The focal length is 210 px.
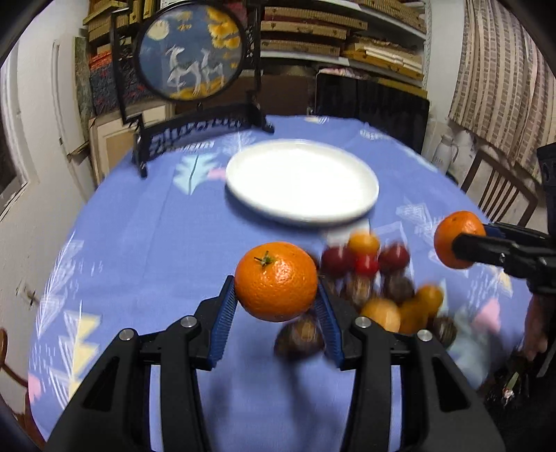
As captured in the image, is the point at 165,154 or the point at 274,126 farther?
the point at 274,126

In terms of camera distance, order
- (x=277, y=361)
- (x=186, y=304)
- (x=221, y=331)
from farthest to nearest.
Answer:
(x=186, y=304)
(x=277, y=361)
(x=221, y=331)

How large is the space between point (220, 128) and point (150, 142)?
20.9 centimetres

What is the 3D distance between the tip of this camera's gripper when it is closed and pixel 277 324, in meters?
0.08

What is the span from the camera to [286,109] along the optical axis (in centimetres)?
120.3

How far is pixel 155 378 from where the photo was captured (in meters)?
0.13

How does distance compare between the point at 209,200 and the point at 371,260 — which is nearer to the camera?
the point at 371,260

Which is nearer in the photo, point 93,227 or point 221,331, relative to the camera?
point 221,331

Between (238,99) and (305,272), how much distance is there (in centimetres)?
131.7

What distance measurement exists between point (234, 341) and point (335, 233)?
19.0 centimetres

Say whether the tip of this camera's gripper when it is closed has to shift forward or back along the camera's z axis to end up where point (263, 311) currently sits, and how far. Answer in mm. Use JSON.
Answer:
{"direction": "back", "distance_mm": 35}

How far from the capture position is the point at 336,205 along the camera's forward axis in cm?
32.2

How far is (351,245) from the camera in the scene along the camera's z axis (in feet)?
0.79

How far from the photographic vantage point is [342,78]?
1.04 metres

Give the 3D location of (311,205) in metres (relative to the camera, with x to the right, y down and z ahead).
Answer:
(0.055, -0.035, 0.318)

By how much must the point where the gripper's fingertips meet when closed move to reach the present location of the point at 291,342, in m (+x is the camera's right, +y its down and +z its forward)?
(0.014, 0.058, 0.027)

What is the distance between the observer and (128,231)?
27.1cm

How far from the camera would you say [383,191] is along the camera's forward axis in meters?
0.37

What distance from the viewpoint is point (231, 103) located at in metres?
0.52

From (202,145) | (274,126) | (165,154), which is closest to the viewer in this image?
(165,154)

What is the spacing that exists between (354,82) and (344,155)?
3.536 feet

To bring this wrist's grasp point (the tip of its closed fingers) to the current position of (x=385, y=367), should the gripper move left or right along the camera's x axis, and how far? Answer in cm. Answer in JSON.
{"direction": "right", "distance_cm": 3.5}

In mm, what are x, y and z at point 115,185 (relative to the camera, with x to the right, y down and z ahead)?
(-353, -95, 370)

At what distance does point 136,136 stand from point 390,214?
551 mm

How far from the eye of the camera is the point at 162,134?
0.44 m

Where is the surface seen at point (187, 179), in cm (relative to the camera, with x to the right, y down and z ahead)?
(-16.8, -9.4, 37.9)

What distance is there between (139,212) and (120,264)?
114 mm
